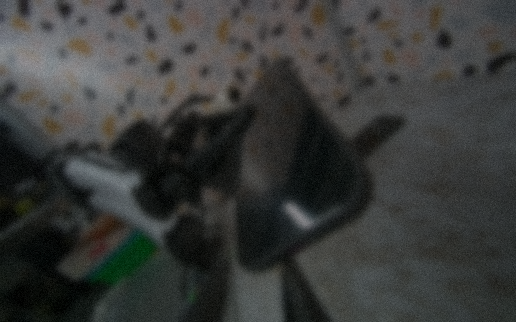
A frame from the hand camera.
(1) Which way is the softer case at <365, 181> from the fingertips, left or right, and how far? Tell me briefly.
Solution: Roughly 1.4 inches right.
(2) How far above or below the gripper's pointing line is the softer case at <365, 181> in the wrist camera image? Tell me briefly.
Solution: Roughly 2.2 inches up.
